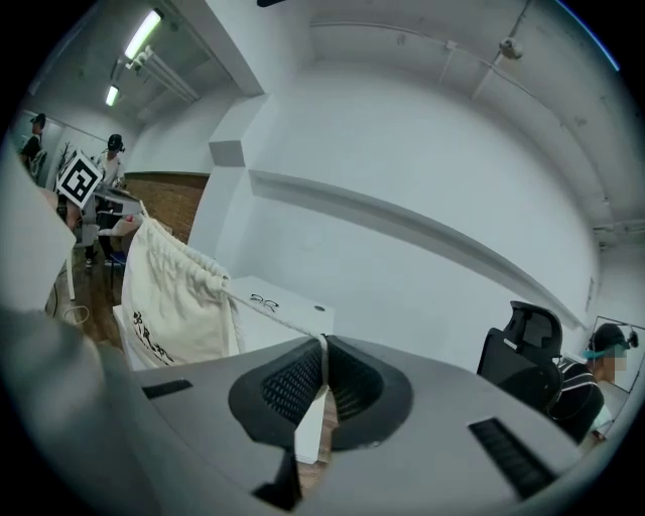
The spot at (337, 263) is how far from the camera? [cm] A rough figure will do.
It's 106 centimetres away.
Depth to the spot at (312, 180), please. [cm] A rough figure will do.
It's 94 centimetres away.
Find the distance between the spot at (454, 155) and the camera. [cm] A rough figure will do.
78 centimetres from the camera.
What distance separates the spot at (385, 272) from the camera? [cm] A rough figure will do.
Roughly 100 centimetres.
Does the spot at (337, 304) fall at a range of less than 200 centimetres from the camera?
yep
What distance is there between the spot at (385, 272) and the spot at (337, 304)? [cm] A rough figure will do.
Around 40 centimetres.
